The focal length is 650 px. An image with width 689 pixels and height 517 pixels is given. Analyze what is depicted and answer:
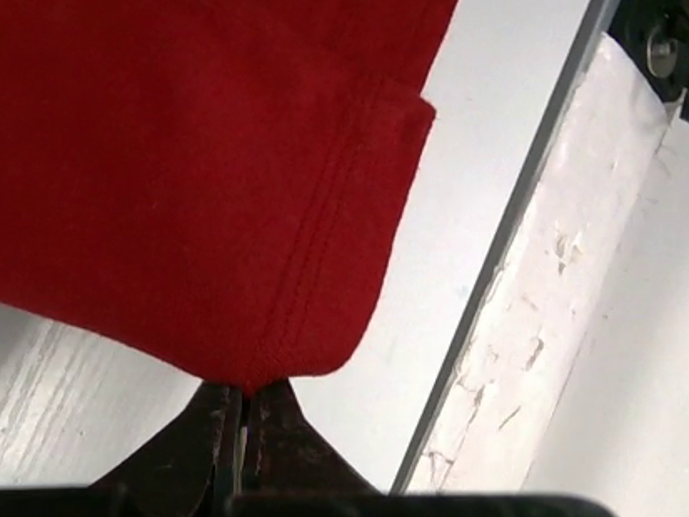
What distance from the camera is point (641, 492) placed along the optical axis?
0.474 metres

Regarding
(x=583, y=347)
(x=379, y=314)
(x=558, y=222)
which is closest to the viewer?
(x=379, y=314)

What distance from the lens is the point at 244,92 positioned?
15.9 centimetres

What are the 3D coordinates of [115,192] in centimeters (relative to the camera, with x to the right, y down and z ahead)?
(-5.0, -1.5, 14.1)

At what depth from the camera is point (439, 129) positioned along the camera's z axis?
0.303 m

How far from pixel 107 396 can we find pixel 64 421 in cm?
1.6

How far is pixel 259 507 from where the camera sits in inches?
1.26

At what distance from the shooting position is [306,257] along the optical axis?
0.152 metres

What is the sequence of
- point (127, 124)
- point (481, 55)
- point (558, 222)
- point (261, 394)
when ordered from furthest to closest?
1. point (558, 222)
2. point (481, 55)
3. point (127, 124)
4. point (261, 394)

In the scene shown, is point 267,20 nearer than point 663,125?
Yes

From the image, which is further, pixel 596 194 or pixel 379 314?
pixel 596 194

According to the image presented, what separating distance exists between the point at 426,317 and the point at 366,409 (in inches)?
2.04

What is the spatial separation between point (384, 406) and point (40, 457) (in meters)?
0.151

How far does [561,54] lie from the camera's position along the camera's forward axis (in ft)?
1.156

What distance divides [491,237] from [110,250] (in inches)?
8.97

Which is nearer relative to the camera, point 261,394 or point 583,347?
point 261,394

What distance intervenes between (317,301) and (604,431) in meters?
0.347

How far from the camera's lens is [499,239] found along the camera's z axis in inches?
13.22

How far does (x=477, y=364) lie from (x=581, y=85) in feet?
0.516

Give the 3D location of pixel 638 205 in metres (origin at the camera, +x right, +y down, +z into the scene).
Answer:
(0.175, -0.031, 0.412)

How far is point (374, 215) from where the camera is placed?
0.167 metres

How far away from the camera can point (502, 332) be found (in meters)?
0.338

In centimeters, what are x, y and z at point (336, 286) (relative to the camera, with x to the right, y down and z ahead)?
(-0.2, 0.7, 15.5)
